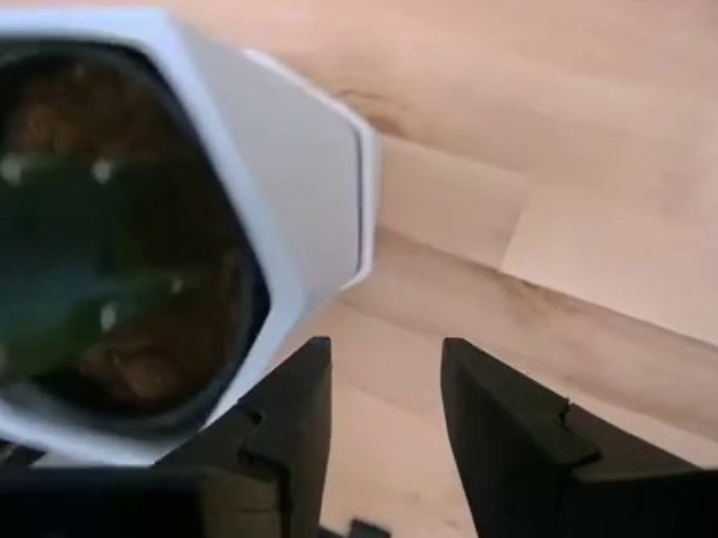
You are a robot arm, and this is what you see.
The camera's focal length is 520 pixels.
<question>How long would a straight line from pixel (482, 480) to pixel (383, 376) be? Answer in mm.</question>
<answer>Approx. 196 millimeters.</answer>
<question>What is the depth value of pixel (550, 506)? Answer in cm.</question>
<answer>Approx. 6.5 centimeters.</answer>
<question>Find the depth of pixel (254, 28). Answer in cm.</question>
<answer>Approx. 24.4 centimeters.</answer>
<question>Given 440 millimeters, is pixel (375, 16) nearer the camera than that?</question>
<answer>Yes.</answer>
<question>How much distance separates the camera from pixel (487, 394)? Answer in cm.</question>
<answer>Approx. 8.1 centimeters.</answer>
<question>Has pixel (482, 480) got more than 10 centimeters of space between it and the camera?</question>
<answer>No.</answer>
